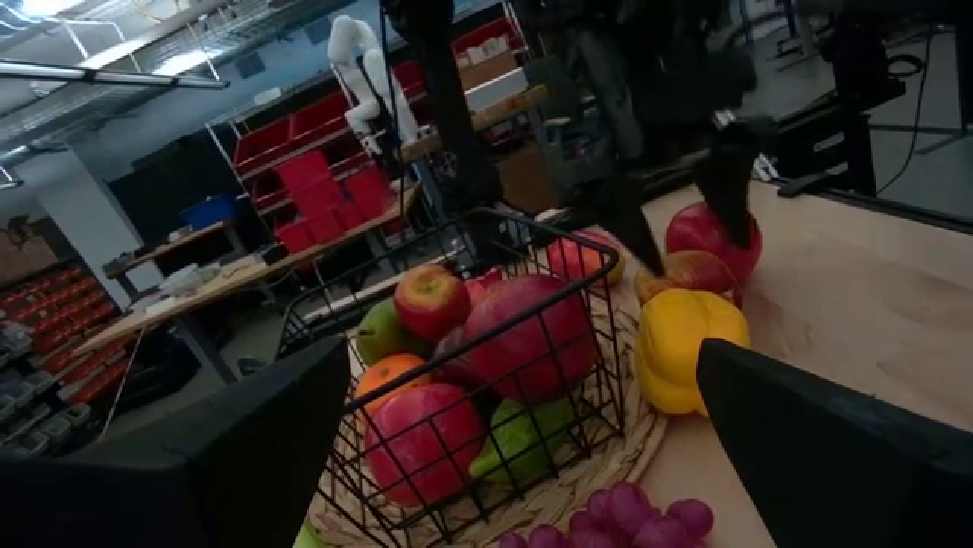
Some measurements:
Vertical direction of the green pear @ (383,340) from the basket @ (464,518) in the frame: up
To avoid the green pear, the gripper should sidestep right.
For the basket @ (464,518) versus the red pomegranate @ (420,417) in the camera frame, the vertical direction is down.
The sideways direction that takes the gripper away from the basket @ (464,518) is right.
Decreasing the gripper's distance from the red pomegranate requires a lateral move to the left.
